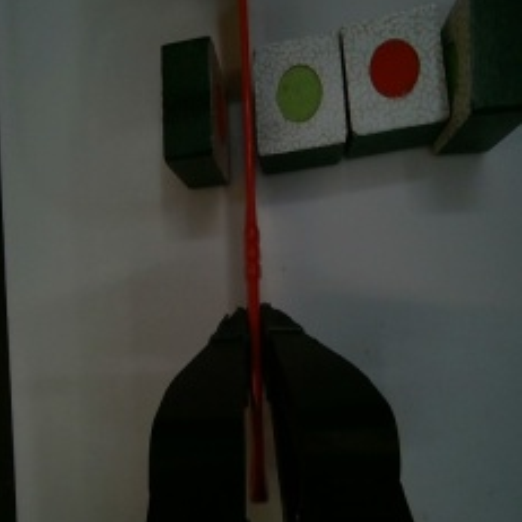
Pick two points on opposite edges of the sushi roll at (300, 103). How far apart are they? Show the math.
Real span ≈ 3.4 cm
Opposite edges: (257, 107), (345, 100)
Apparent span = √((345 - 257)² + (107 - 100)²) = 88 px
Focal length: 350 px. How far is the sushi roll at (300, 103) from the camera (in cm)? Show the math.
Distance from the camera = focal length · real span / apparent span = 350 · 3.4 / 88 = 13.5 cm
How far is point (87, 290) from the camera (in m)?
0.181
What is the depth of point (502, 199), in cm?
14.8
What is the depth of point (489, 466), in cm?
14.4
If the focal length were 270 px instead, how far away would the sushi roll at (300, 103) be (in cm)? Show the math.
Distance from the camera = focal length · real span / apparent span = 270 · 3.4 / 88 = 10.4 cm
